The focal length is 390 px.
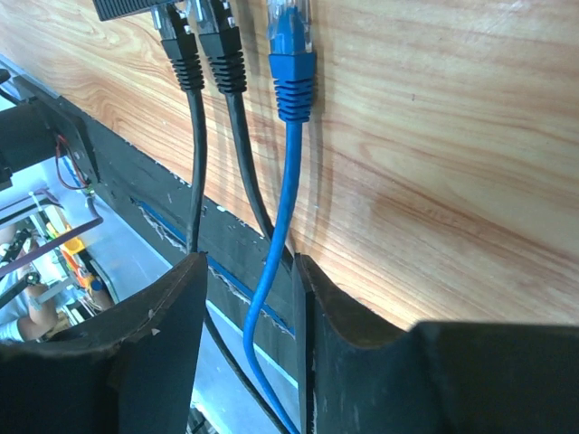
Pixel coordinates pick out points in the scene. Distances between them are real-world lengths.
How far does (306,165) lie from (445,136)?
2.30 inches

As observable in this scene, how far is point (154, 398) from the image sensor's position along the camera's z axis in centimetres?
7.7

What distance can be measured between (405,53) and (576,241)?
0.062 meters

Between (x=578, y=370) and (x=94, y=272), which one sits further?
(x=94, y=272)

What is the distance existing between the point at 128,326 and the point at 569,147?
0.101 meters

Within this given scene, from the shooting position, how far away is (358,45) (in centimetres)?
11.2

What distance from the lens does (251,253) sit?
227 mm

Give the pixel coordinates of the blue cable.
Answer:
(270, 271)

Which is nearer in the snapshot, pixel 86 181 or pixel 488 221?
pixel 488 221

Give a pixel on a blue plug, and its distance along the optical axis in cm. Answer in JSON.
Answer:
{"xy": [293, 63], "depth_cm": 11.9}

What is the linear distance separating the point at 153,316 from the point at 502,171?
9.1 cm

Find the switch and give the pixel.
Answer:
(125,8)

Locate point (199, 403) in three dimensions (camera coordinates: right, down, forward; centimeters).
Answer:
(-15.4, 31.8, 65.0)

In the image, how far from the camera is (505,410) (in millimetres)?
31

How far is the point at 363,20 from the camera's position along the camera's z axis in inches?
4.19

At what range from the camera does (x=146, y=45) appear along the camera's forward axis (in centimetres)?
19.7

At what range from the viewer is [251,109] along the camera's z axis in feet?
0.527

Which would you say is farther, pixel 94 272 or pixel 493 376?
pixel 94 272

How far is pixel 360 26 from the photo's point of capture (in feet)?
0.355

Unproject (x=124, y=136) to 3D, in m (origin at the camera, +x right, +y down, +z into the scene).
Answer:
(-0.127, -0.061, 0.288)
